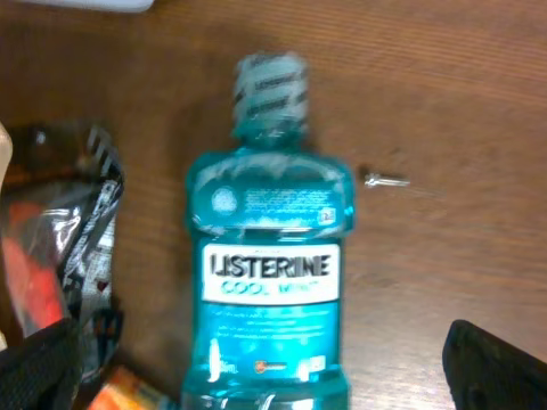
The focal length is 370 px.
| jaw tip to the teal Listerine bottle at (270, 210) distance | 64 mm. |
